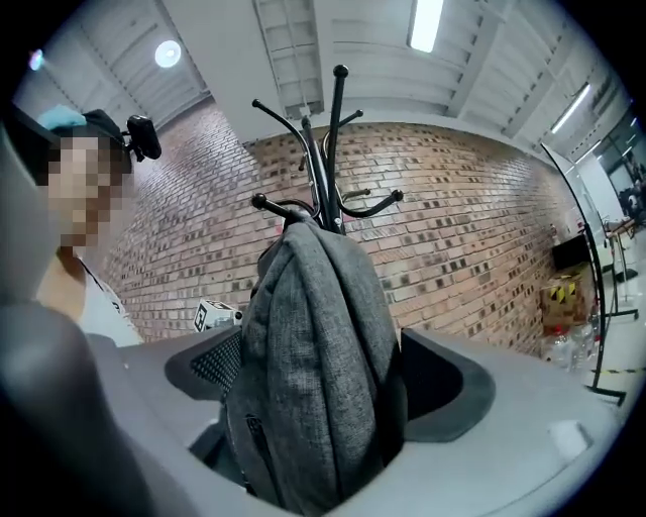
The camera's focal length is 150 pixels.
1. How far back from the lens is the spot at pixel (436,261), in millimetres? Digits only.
652
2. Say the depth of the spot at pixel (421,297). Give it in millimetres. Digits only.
617
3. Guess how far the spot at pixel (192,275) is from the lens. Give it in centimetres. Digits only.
72.8
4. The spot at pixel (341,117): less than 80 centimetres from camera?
nope
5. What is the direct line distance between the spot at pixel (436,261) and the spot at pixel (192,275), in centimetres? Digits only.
133.0
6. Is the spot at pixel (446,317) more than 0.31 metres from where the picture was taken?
yep
